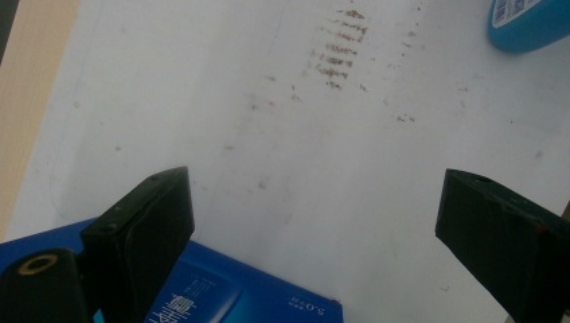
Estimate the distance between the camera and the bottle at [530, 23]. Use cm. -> around 20.6 centimetres
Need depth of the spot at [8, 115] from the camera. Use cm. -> around 31.7 centimetres
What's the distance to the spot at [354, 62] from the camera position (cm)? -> around 26.9 centimetres
